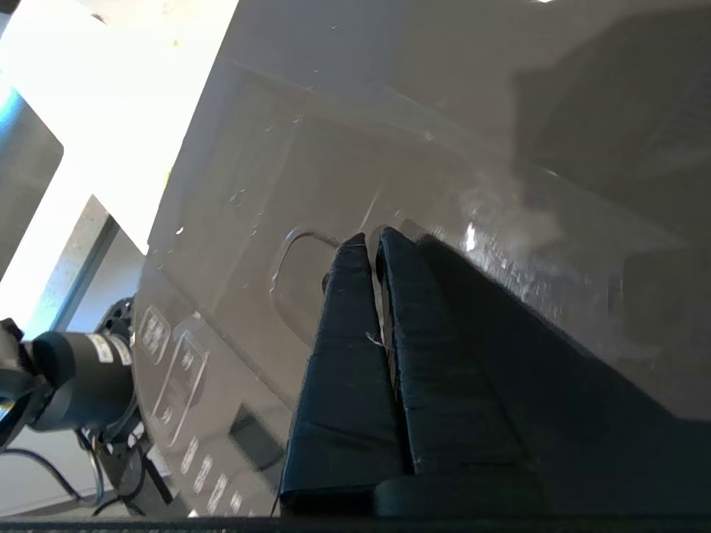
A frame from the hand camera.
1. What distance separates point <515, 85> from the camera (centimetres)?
13.0 cm
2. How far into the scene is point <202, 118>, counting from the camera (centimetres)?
22.1 cm
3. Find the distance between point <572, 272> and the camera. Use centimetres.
11.3 cm
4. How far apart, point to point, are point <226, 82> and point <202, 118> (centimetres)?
2.0 cm
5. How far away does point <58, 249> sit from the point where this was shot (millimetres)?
633 mm
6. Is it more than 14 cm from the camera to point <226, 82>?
yes
